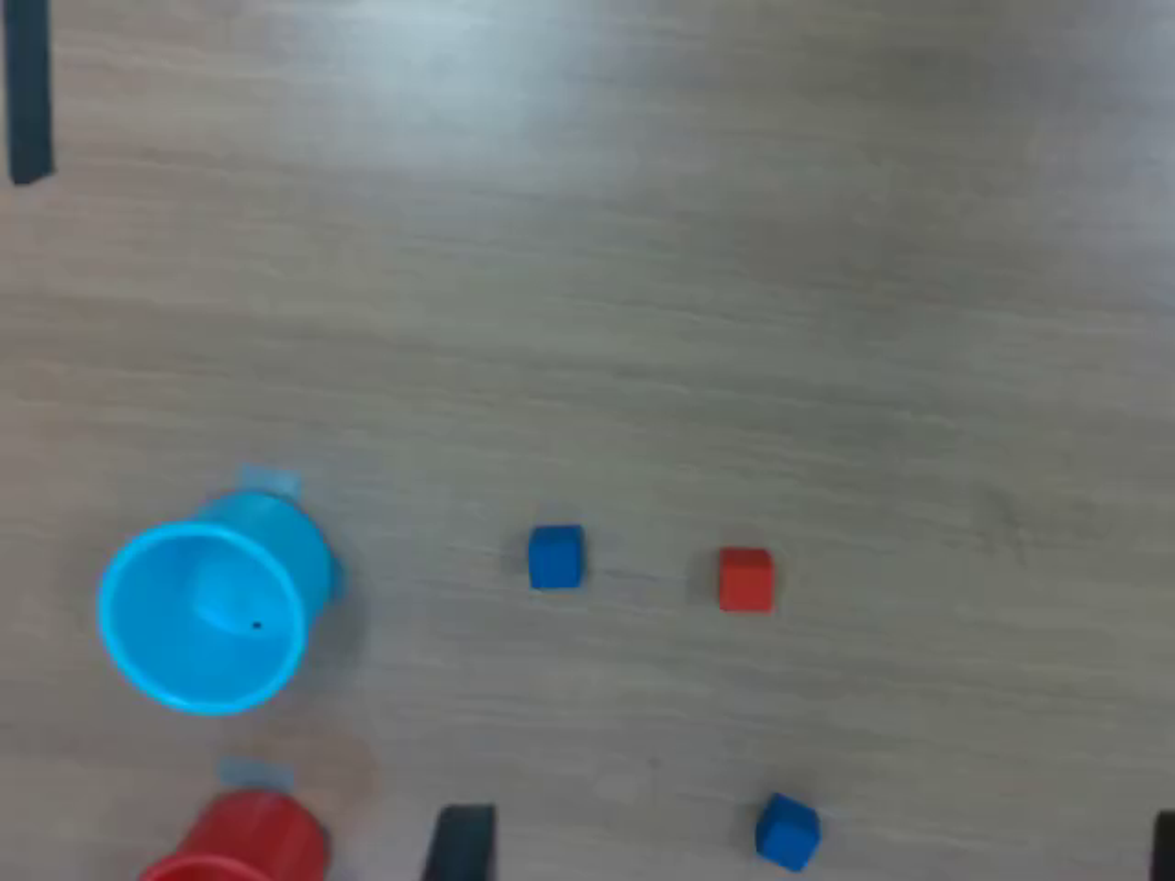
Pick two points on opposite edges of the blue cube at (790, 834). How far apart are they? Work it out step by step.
Real span ≈ 3.2 cm
Edges: (760, 819), (816, 847)
Span in pixels = √((816 − 760)² + (847 − 819)²) = 63 px
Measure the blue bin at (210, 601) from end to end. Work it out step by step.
Real span ≈ 9.5 cm
Edges: (179, 521), (267, 697)
Span in pixels = √((267 − 179)² + (697 − 521)²) = 197 px
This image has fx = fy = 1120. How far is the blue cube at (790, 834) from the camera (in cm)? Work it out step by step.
Distance from the camera = focal length × real span ÷ span in pixels = 1120 × 3.2 ÷ 63 = 56.9 cm
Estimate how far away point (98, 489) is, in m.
0.601
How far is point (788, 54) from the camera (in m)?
0.517
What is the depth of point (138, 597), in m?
0.556
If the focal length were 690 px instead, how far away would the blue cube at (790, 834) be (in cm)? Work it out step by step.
Distance from the camera = focal length × real span ÷ span in pixels = 690 × 3.2 ÷ 63 = 35.0 cm
